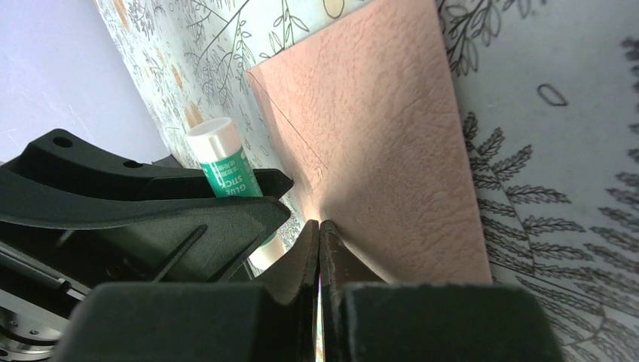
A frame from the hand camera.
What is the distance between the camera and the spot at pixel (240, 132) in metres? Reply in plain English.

It's roughly 0.201 m from the lens.

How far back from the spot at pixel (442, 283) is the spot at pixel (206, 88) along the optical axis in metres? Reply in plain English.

About 0.121 m.

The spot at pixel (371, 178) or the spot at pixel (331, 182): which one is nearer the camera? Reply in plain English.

Pretty sure it's the spot at pixel (371, 178).

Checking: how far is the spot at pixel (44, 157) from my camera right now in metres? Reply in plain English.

It's about 0.149 m away.

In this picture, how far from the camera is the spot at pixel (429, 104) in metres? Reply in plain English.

Depth: 0.072 m.

